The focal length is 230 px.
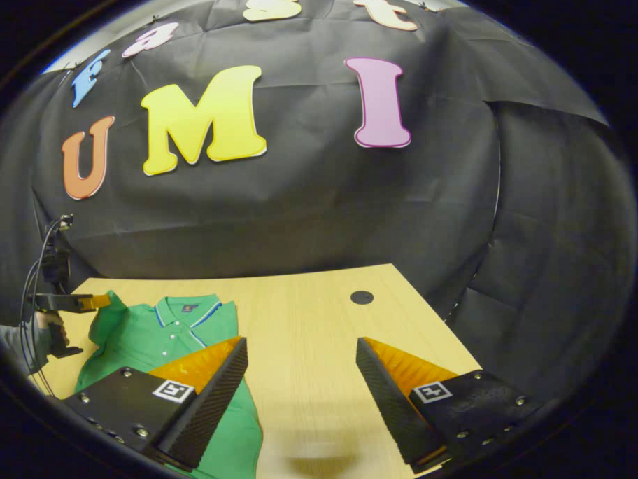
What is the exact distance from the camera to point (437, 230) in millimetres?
608

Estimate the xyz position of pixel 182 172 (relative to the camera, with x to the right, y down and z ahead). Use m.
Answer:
(-0.348, -0.198, 0.477)

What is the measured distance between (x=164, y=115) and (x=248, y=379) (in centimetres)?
72.7

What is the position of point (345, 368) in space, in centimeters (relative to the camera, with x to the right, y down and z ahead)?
(4.8, 23.6, 31.0)

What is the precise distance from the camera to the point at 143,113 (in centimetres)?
39.4

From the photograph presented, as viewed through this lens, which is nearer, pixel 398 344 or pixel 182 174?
pixel 398 344

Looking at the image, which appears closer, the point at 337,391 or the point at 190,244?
the point at 337,391

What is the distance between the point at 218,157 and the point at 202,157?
4.5 centimetres

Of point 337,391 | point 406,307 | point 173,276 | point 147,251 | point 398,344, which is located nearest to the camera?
point 337,391

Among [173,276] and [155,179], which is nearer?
[155,179]

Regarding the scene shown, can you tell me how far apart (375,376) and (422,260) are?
619 millimetres

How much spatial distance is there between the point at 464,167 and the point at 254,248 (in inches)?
26.16

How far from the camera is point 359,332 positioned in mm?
389

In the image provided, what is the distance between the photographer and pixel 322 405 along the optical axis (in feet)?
0.789

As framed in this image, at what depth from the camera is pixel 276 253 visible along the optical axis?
1.942ft

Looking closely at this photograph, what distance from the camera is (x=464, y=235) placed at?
618 mm

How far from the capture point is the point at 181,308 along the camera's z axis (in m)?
0.445

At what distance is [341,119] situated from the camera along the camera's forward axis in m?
0.473

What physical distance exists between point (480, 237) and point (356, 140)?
0.545 meters

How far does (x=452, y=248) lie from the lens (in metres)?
0.636

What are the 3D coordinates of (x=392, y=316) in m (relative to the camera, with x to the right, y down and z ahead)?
(0.155, 0.178, 0.423)

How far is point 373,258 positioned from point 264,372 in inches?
17.77

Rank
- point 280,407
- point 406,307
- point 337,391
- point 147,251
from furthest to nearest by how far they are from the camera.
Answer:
point 147,251 → point 406,307 → point 337,391 → point 280,407
